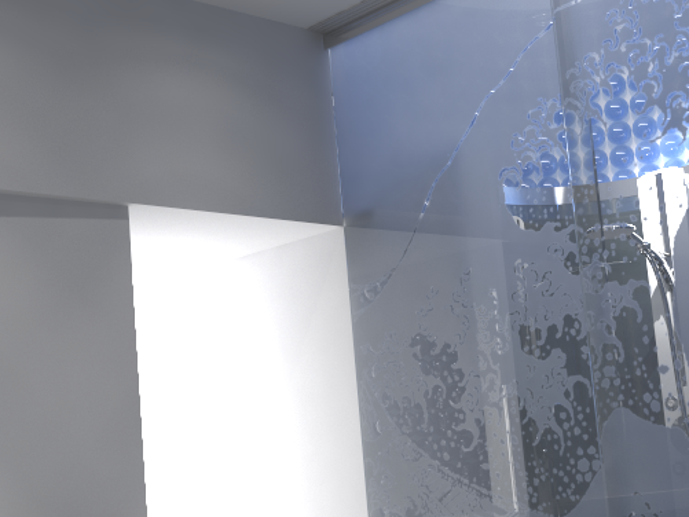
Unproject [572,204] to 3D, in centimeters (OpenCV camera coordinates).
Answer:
(69, -16, 379)

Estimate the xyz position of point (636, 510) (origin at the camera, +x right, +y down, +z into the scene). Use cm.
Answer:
(84, 73, 357)

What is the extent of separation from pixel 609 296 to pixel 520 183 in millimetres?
509

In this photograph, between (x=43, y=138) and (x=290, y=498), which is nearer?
(x=43, y=138)

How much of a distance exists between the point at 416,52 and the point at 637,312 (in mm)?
1287

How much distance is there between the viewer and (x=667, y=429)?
3511mm

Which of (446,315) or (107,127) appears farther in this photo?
(446,315)

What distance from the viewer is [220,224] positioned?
4359 mm

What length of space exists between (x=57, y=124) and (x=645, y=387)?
6.32ft

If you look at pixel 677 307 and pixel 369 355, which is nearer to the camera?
pixel 677 307

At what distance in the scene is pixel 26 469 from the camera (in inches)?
138

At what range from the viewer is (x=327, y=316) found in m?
4.62

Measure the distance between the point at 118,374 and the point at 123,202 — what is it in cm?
55

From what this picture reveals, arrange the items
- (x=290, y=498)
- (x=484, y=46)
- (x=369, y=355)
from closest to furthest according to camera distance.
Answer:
1. (x=484, y=46)
2. (x=369, y=355)
3. (x=290, y=498)

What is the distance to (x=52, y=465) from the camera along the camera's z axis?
3562mm

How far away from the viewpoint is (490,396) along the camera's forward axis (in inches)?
158

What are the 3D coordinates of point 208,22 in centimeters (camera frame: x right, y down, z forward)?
(-48, -82, 429)

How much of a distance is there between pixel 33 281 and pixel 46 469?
1.87 feet

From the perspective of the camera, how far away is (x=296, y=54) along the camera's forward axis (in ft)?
15.0

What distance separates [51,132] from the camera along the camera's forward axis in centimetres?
373

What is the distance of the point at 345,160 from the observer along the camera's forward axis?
15.0ft

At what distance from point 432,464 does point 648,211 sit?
1.16 metres

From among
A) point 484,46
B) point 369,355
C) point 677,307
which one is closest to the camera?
point 677,307
